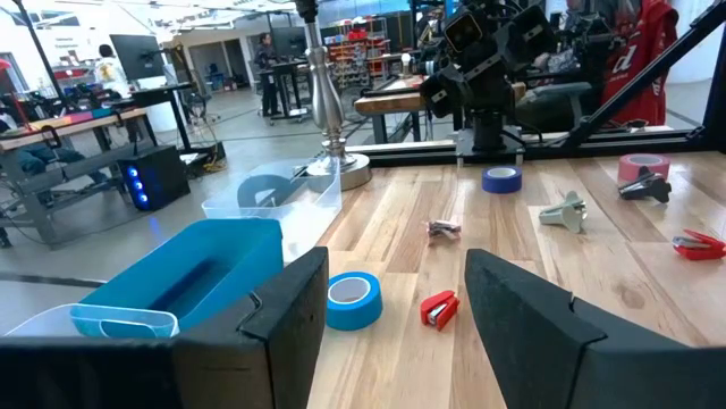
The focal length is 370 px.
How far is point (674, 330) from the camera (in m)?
0.301
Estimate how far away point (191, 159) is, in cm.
429.2
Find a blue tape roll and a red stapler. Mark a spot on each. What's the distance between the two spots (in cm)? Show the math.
Blue tape roll: pixel (354, 288), depth ≈ 37.9 cm
Red stapler: pixel (439, 306), depth ≈ 34.9 cm
Gap in the image plane ≈ 8.3 cm
Depth gap = 37.9 − 34.9 = 3.0 cm
Straight-line distance = √(gap in the image plane² + depth gap²) = √(8.3² + 3.0²) = 8.8 cm
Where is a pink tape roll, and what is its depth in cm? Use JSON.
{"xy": [633, 160], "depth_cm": 54.5}
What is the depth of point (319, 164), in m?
0.741
